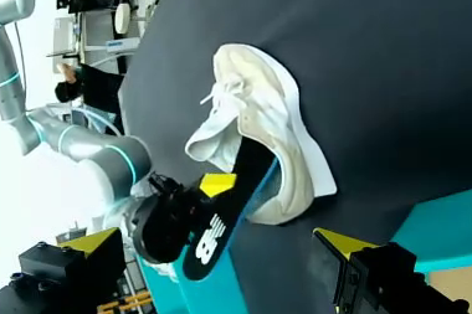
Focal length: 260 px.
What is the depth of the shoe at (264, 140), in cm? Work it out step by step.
Actual size ≈ 20.1 cm
Opposite edges: (213, 87), (317, 195)
Apparent size = √((317 − 213)² + (195 − 87)²) = 150 px
Distance from the camera = focal length × actual size ÷ apparent size = 260 × 20.1 ÷ 150 = 34.8 cm
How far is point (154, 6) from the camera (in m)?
2.539
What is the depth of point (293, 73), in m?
0.360
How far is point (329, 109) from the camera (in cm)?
31.9
